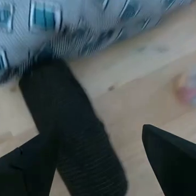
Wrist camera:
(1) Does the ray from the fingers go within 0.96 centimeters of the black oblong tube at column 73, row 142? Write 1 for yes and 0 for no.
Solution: 0
